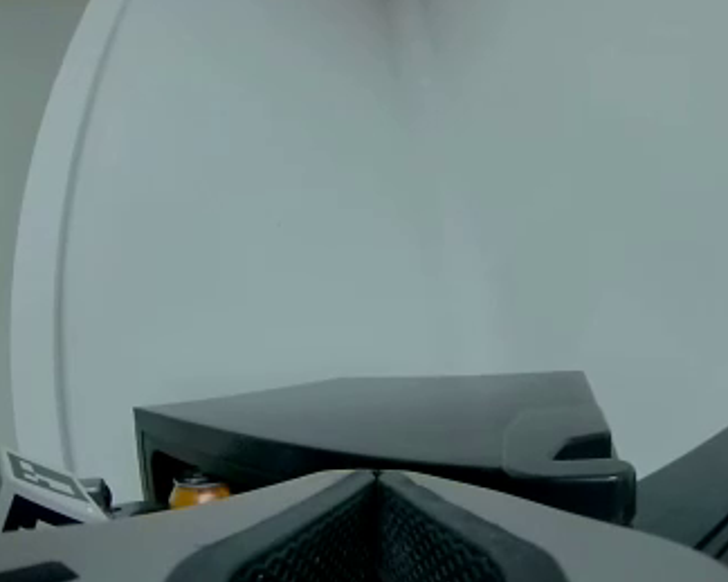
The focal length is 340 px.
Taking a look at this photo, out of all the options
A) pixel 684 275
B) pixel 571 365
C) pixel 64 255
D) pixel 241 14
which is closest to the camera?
pixel 684 275

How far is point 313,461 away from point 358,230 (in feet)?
2.750

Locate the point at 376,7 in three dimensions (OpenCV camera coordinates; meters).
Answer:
(0.042, -1.159, 1.172)

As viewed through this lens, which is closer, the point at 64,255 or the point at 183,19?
the point at 64,255

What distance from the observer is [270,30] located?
90.5 centimetres

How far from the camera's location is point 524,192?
0.801 meters

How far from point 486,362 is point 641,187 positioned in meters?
0.567

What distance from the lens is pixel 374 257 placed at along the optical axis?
3.121 ft

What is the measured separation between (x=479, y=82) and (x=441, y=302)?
67.6cm

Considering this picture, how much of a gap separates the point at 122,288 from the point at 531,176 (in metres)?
0.979

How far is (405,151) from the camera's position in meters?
1.089

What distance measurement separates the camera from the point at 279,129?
0.869 metres

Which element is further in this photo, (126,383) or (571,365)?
(571,365)

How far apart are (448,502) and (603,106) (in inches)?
35.12

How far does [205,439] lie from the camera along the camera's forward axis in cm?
18.6

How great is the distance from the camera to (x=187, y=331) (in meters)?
0.680

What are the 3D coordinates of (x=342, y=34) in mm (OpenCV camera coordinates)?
(-80, -904, 1048)

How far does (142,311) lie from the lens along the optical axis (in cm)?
64.0

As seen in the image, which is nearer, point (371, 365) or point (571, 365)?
point (571, 365)

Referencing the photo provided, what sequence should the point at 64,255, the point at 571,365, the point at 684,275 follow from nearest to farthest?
the point at 684,275 → the point at 64,255 → the point at 571,365

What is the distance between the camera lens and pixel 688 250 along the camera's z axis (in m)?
0.499

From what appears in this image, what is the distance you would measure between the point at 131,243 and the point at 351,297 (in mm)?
538

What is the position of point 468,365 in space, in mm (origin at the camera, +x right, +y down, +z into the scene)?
(294, 207, 912)
